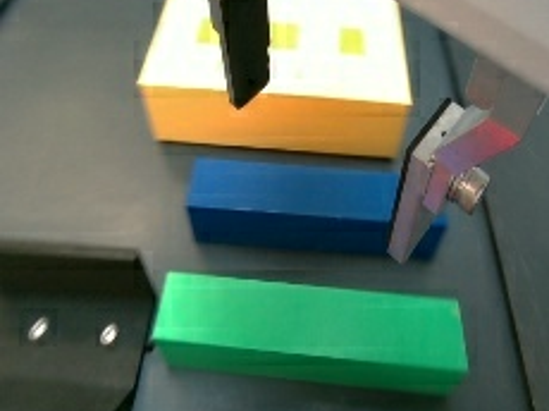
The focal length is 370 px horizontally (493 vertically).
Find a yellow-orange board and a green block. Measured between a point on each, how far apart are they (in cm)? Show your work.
Yellow-orange board: at (340, 80), depth ≈ 32.6 cm
Green block: at (220, 323), depth ≈ 23.9 cm
Offset in the image plane ≈ 16.8 cm
Depth offset = 32.6 - 23.9 = 8.7 cm
Distance = √(offset in the image plane² + depth offset²) = √(16.8² + 8.7²) = 18.9 cm
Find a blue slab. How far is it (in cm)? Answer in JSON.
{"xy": [227, 201], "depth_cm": 28.3}
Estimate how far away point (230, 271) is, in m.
0.30
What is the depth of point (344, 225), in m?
0.29
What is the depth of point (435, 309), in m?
0.25
